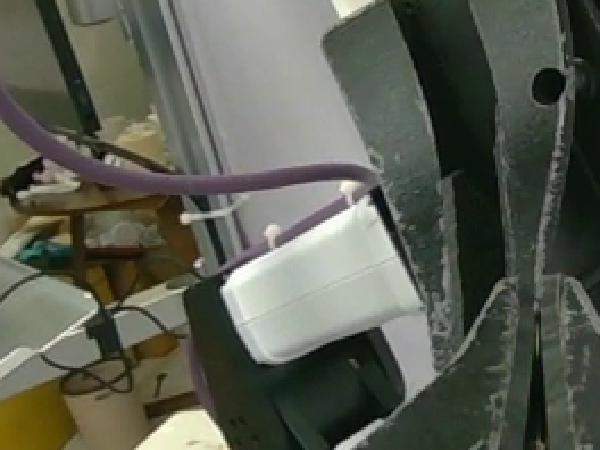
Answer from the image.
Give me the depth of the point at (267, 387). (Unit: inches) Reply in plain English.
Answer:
21.7 inches from the camera.
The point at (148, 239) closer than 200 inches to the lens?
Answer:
Yep.
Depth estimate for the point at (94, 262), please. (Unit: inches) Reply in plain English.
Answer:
Estimated at 128.9 inches.
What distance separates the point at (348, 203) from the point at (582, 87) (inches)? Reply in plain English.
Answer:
Best guess: 9.8 inches.
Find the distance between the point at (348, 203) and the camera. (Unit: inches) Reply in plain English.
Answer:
Depth: 18.0 inches.
